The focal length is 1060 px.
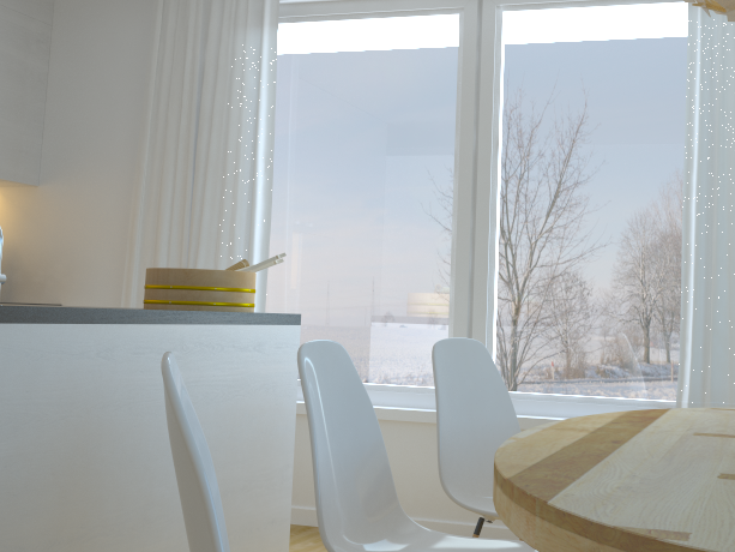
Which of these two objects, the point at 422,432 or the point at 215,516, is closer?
the point at 215,516

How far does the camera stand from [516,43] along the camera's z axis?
4.79 m

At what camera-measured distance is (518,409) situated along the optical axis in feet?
15.4

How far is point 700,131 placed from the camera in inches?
169

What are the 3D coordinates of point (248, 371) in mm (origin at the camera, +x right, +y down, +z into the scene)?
(-383, 306, 3528)

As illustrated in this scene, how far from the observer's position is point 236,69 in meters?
5.12

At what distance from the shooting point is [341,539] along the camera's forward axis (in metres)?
2.22

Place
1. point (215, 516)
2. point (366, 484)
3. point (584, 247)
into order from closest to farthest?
point (215, 516)
point (366, 484)
point (584, 247)

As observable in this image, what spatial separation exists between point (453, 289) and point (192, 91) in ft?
5.32

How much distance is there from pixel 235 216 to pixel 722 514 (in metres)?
3.90

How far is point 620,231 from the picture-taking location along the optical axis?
4.58 metres

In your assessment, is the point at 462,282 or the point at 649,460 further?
the point at 462,282

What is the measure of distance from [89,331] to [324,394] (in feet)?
2.39

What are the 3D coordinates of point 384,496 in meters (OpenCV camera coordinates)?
(0.04, 0.50, 2.46)

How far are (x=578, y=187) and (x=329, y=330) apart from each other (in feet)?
4.43

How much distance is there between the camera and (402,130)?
498 centimetres

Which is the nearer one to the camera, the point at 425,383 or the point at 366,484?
the point at 366,484

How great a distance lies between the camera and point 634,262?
14.9 ft

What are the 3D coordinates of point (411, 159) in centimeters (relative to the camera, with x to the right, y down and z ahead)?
(21, -55, 495)

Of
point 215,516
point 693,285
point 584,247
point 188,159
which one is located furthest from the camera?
point 188,159

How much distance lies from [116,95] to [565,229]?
2.40 meters

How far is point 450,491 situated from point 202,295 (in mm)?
1175

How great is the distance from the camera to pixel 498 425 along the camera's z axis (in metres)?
3.12
